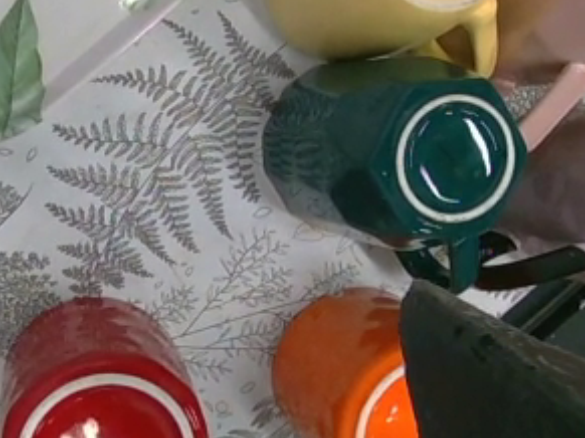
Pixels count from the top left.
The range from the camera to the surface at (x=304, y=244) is 401 millimeters.
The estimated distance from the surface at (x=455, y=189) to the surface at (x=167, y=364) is 129 millimeters.
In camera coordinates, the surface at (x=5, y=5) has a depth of 340 millimeters.
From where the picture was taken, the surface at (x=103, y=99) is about 362 millimeters away.
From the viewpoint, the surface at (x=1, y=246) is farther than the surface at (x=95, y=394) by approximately 64 millimeters.
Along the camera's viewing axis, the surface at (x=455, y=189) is 295 millimeters out.
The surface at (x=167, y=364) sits 312 millimeters from the camera.
